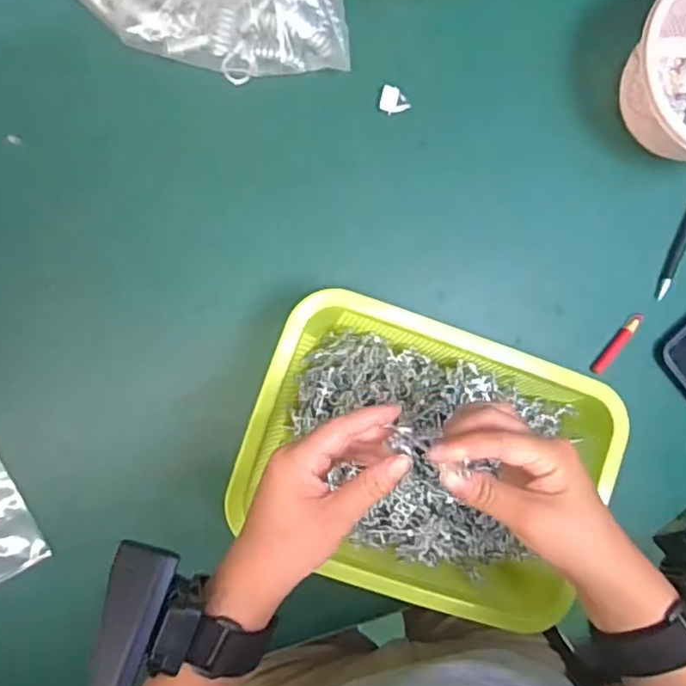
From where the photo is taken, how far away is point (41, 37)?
1.590 feet

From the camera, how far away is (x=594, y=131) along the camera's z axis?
537mm

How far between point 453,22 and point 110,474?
18.41 inches

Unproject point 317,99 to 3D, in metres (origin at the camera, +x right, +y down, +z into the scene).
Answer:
(-0.020, -0.196, 0.501)

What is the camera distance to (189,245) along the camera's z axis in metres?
0.527

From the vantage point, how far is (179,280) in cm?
52.9

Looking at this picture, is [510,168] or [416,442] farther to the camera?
[510,168]

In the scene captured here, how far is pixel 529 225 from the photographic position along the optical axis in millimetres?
533

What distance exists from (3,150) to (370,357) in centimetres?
32.9

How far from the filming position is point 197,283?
530 mm

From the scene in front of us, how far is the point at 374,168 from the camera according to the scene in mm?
513

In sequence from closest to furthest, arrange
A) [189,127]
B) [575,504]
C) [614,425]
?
[575,504]
[614,425]
[189,127]

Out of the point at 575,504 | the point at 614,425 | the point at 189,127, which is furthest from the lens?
the point at 189,127

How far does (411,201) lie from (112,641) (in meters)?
0.381

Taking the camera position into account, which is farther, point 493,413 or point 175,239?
point 175,239

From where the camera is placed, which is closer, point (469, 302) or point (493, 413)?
point (493, 413)

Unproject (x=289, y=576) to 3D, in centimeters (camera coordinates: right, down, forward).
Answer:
(-2.7, 11.8, 31.4)

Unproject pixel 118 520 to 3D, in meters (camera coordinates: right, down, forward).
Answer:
(-0.181, 0.143, 0.502)

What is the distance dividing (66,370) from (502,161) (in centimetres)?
40.2

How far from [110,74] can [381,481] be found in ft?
1.276

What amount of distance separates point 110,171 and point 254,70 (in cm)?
14.2

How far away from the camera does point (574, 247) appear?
1.766 feet

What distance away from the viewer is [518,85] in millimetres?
524
